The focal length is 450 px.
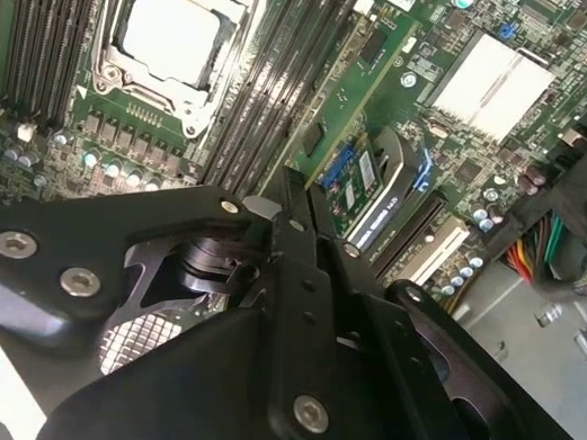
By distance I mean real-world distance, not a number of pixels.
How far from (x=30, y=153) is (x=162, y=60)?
11.3 centimetres

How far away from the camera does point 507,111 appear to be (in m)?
0.23

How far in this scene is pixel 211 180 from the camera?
0.27m

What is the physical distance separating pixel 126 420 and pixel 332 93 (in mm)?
213

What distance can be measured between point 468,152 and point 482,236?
0.185 feet

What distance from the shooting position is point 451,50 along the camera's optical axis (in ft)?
0.76

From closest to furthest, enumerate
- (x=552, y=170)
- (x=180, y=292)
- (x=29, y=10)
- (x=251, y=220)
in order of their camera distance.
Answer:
(x=180, y=292), (x=251, y=220), (x=29, y=10), (x=552, y=170)

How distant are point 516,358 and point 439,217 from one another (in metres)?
0.09

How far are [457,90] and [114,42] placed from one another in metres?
0.18

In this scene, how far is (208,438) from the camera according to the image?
0.06 meters

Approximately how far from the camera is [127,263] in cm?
9.1

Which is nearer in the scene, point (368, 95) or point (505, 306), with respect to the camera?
point (368, 95)

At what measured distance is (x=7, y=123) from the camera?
24.4 centimetres

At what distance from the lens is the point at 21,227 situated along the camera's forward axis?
0.248ft

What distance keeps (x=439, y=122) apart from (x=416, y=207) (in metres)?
0.06

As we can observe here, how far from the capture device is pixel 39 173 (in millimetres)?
280

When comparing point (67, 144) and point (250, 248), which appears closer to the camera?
point (250, 248)

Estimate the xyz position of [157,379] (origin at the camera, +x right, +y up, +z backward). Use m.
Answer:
(-0.021, -0.024, -0.067)

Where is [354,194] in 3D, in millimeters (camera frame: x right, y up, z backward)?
(29, 13, -220)

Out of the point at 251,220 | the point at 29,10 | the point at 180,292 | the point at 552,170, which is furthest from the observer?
the point at 552,170

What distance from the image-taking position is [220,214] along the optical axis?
0.12 metres

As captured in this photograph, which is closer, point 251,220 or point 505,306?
point 251,220

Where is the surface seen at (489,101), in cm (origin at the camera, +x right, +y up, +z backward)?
(9.9, 6.0, -23.0)
